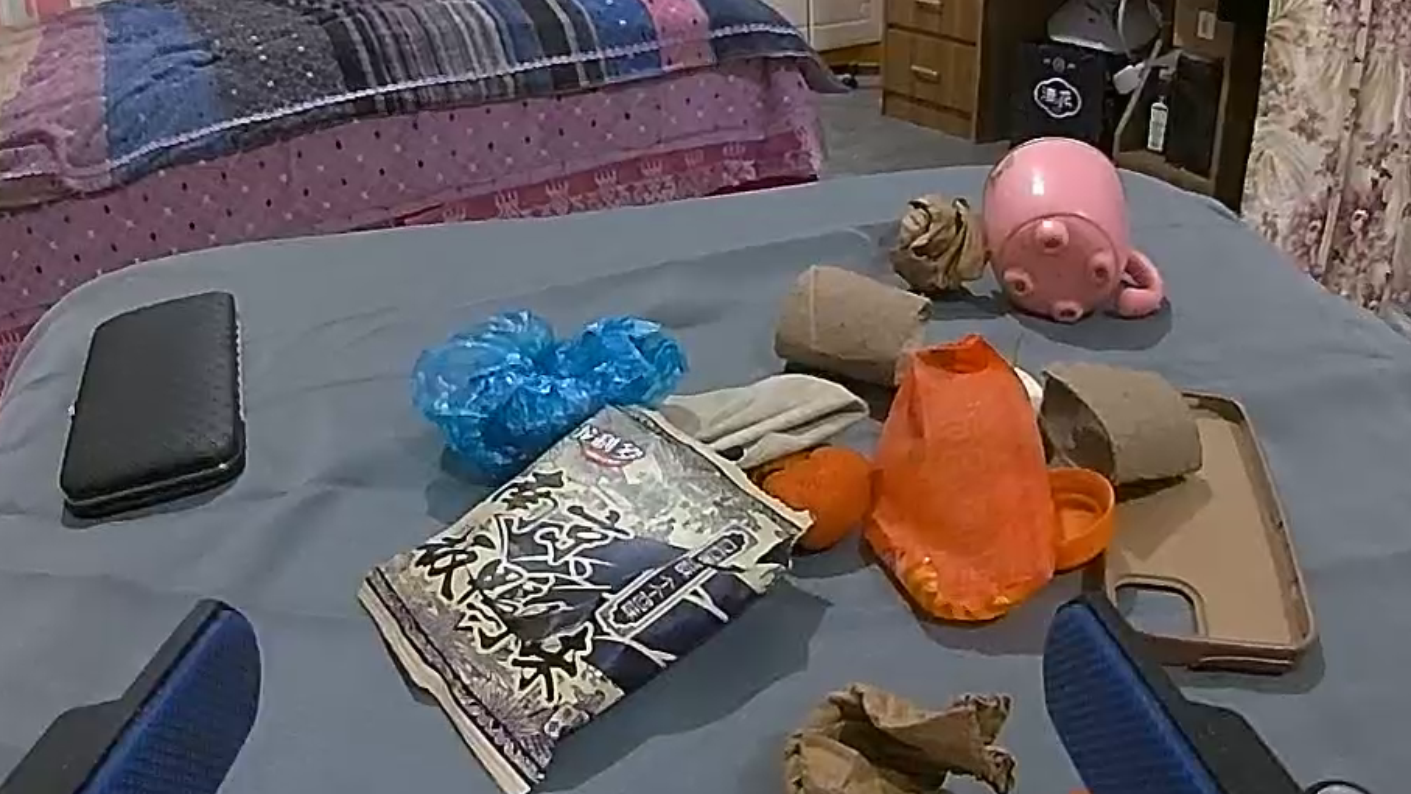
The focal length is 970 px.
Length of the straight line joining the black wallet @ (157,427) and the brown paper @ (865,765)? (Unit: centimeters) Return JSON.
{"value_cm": 30.4}
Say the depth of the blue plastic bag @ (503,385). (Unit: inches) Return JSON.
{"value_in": 13.3}
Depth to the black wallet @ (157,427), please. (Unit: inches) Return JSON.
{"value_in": 14.2}
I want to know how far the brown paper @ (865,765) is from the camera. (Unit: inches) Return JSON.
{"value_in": 8.0}
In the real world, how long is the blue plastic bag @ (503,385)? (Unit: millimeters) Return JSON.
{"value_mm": 87}
